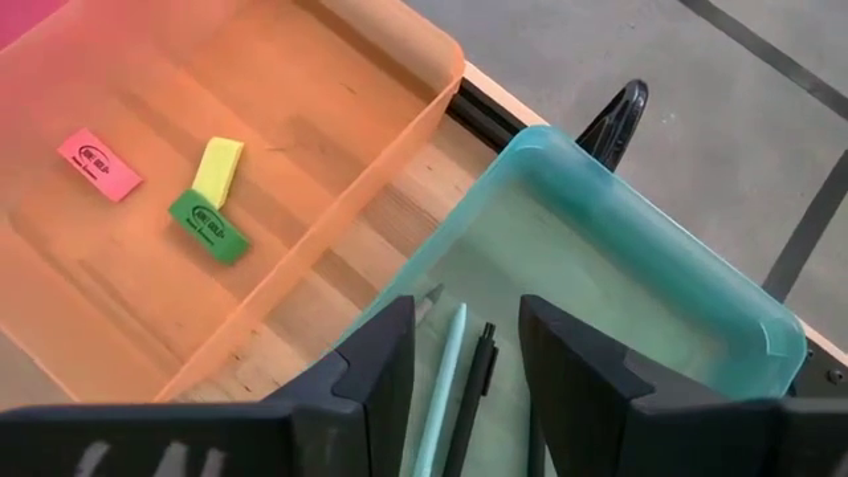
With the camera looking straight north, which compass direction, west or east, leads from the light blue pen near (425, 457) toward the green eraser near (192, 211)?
west
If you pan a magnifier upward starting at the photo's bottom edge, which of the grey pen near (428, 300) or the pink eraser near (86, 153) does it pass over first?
the grey pen
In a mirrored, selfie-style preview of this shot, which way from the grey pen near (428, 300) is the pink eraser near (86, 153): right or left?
right
